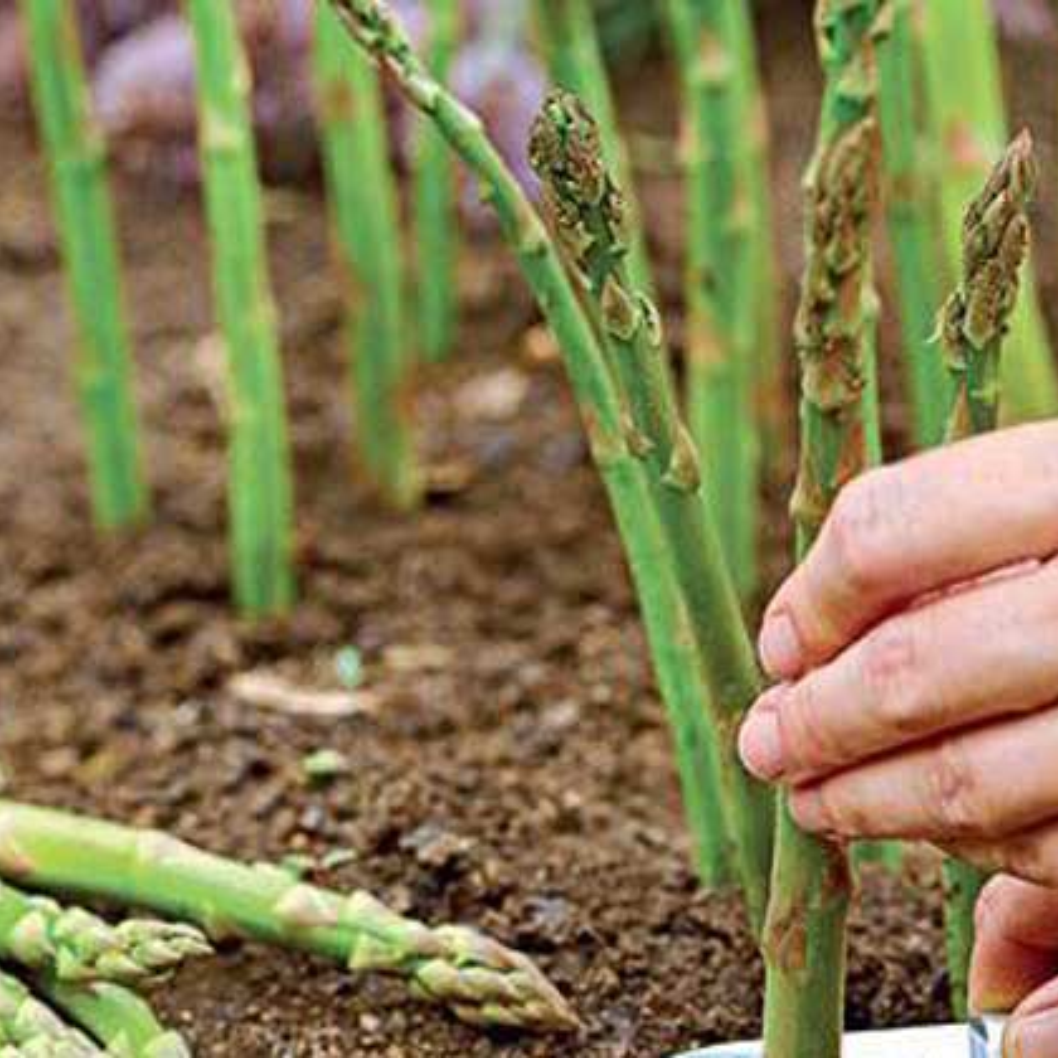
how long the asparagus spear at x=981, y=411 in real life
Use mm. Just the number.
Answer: 190
